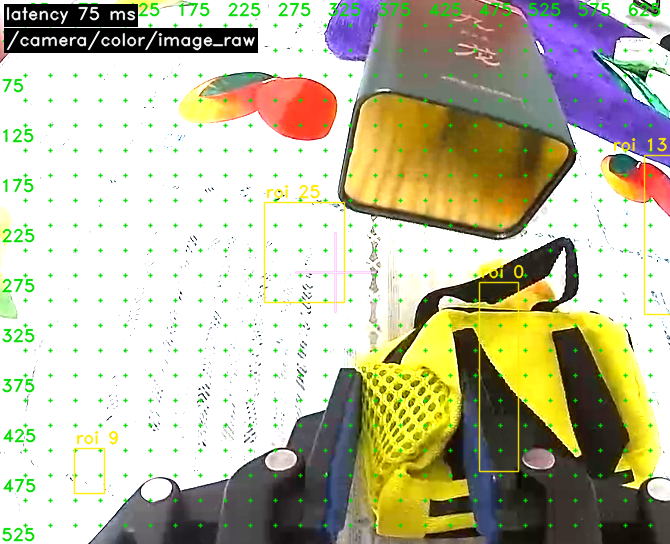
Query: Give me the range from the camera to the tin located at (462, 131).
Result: 12.8 cm.
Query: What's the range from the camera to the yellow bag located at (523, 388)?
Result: 12.2 cm.
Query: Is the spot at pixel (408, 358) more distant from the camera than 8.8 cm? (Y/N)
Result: Y.
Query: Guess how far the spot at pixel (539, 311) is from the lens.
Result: 13.6 cm.
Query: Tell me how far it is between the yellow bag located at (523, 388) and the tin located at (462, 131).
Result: 8.8 cm.
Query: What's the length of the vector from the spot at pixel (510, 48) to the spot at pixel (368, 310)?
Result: 12.6 cm.
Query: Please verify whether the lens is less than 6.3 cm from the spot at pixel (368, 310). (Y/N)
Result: N.
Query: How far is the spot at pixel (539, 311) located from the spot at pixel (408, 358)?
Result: 5.7 cm.
